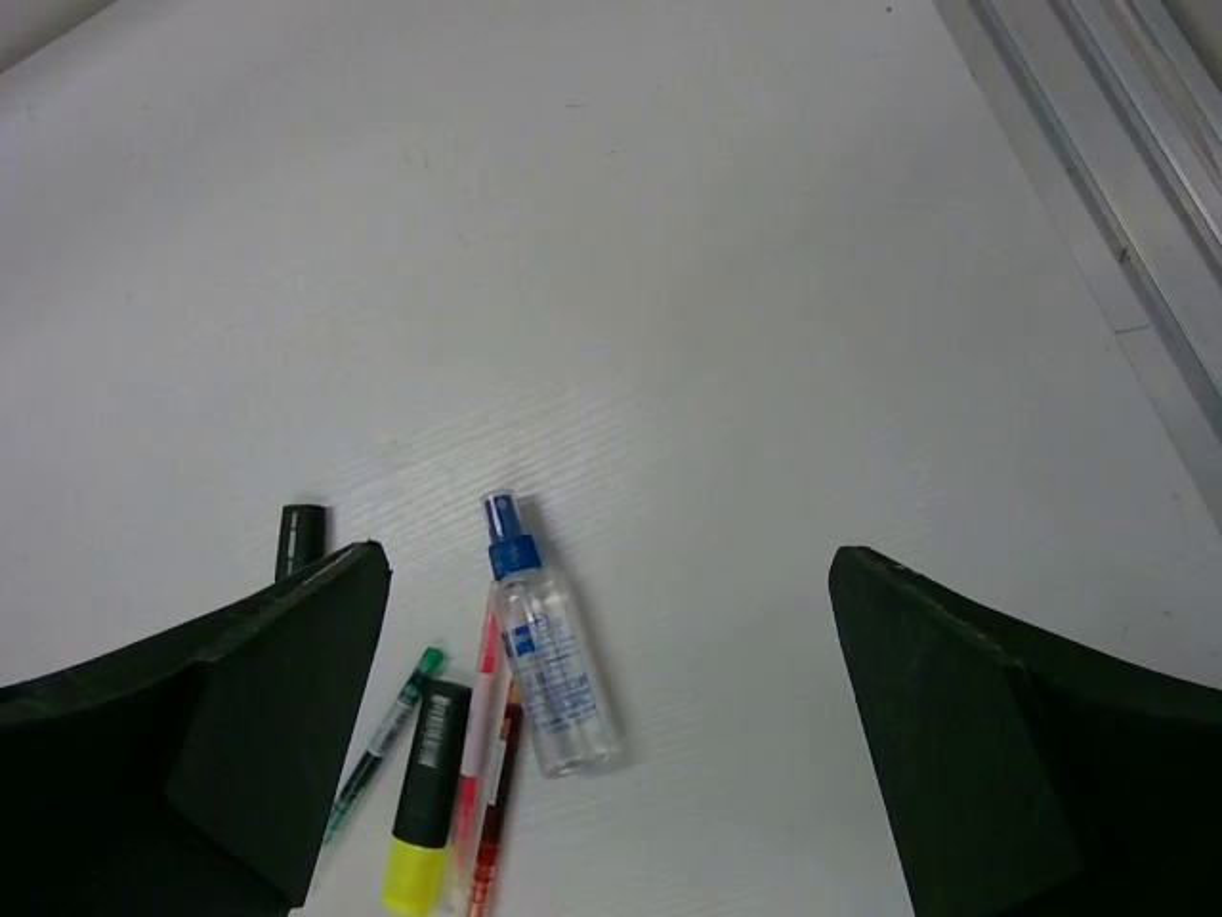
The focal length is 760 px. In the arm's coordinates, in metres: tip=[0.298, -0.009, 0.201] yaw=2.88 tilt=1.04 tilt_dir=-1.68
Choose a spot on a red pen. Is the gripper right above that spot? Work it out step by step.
Red pen: at (510, 726)
Where the gripper would land: (727, 570)
Gap right in the picture ≈ -0.103 m
Gap up in the picture ≈ -0.071 m
Picture right, in the arm's axes = (cos(yaw), sin(yaw)) = (cos(2.88), sin(2.88)) = (-0.966, 0.259)
Picture up, in the arm's axes = (-sin(yaw), cos(yaw)) = (-0.259, -0.966)
Move = gap right * picture right + gap up * picture up = -0.103 * (-0.966, 0.259) + (-0.071) * (-0.259, -0.966) = (0.118, 0.042) m
Goal = tip + move = (0.298, -0.009) + (0.118, 0.042) = (0.416, 0.033) m
Length of the move = sqrt(0.118^2 + 0.042^2) = 0.125 m
Lined up (within 0.02 m)? 0.125 >= 0.02, so no
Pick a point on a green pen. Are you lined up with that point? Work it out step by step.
Green pen: at (430, 663)
Where the gripper would land: (727, 570)
Gap right in the picture ≈ -0.146 m
Gap up in the picture ≈ -0.044 m
Picture right, in the arm's axes = (cos(yaw), sin(yaw)) = (cos(2.88), sin(2.88)) = (-0.966, 0.259)
Picture up, in the arm's axes = (-sin(yaw), cos(yaw)) = (-0.259, -0.966)
Move = gap right * picture right + gap up * picture up = -0.146 * (-0.966, 0.259) + (-0.044) * (-0.259, -0.966) = (0.152, 0.005) m
Goal = tip + move = (0.298, -0.009) + (0.152, 0.005) = (0.450, -0.004) m
Length of the move = sqrt(0.152^2 + 0.005^2) = 0.152 m
Lined up (within 0.02 m)? 0.152 >= 0.02, so no
